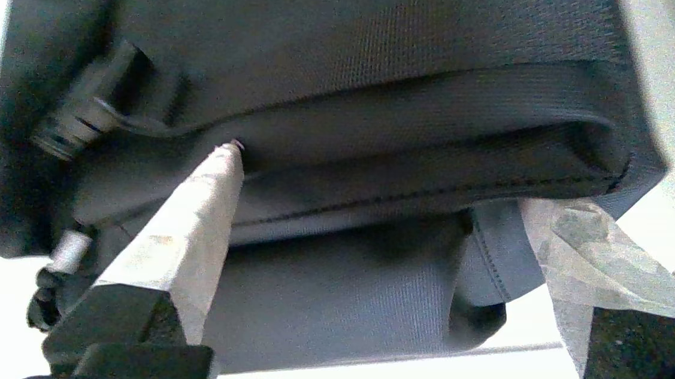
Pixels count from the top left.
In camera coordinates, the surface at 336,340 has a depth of 18.0 centimetres.
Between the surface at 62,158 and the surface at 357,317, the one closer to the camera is the surface at 357,317.
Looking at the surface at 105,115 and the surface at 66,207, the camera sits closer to the surface at 105,115.
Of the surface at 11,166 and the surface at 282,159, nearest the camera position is the surface at 282,159.
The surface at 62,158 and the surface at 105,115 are 6.2 centimetres apart.
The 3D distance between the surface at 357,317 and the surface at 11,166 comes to 20.8 centimetres.
